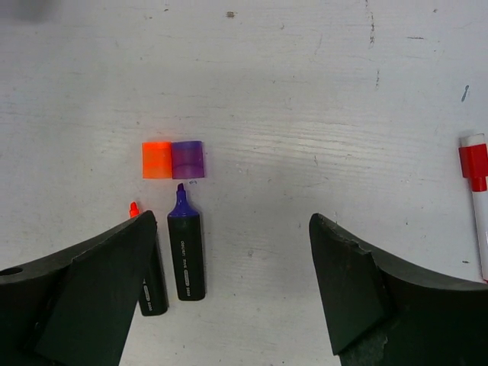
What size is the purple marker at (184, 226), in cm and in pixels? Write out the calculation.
True span ≈ 9.8 cm
Edge pixels: (180, 184), (191, 300)
Apparent span = √((191 - 180)² + (300 - 184)²) = 117 px
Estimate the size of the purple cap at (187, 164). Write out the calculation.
True span ≈ 2.9 cm
Edge pixels: (186, 142), (188, 178)
Apparent span = √((188 - 186)² + (178 - 142)²) = 36 px
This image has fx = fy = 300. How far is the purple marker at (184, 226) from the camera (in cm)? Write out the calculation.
Distance = focal length · true span / apparent span = 300 · 9.8 / 117 = 25.1 cm
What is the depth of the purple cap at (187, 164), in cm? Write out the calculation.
Distance = focal length · true span / apparent span = 300 · 2.9 / 36 = 24.2 cm
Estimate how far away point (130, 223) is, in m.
0.124
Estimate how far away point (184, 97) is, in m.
0.252
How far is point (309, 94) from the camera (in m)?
0.236
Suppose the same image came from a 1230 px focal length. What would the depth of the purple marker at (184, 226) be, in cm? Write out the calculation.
Distance = focal length · true span / apparent span = 1230 · 9.8 / 117 = 103.0 cm
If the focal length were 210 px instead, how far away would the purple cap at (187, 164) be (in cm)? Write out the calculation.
Distance = focal length · true span / apparent span = 210 · 2.9 / 36 = 16.9 cm
